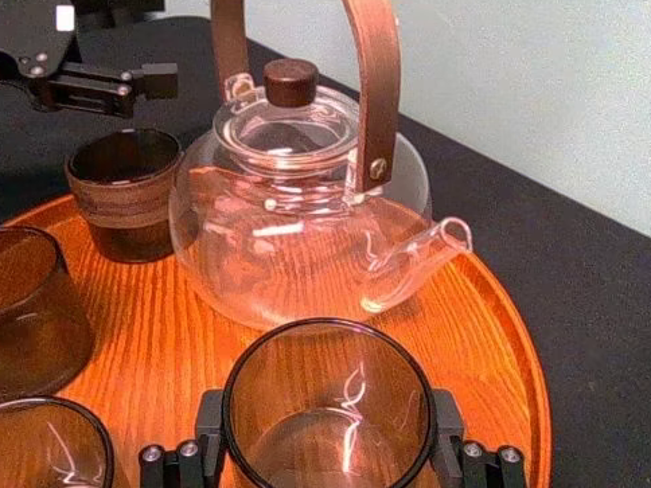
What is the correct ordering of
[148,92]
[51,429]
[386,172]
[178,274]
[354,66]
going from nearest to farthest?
[51,429] → [386,172] → [148,92] → [178,274] → [354,66]

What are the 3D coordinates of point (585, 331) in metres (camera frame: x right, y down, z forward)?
(0.138, 0.046, 0.283)

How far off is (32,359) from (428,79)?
0.37m

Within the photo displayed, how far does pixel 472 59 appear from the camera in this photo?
0.41 m

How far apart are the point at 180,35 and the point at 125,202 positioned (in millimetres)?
498

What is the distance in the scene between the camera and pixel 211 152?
0.27 meters

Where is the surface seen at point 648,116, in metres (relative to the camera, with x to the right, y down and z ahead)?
(0.193, -0.076, 0.321)

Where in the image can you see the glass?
[330,408]

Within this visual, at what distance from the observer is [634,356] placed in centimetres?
27.0

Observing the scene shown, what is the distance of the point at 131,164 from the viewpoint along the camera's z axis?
345mm

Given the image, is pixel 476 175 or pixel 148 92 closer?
pixel 148 92

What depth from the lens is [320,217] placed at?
239 millimetres

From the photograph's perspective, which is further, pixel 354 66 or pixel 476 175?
pixel 354 66

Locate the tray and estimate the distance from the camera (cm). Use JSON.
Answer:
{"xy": [178, 336], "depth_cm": 27.8}

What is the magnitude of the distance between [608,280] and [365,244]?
166mm

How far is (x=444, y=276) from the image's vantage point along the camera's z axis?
0.31m

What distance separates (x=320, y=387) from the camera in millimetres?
201

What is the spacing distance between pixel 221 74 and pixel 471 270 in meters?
0.18

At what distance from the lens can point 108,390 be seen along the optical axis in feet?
0.83
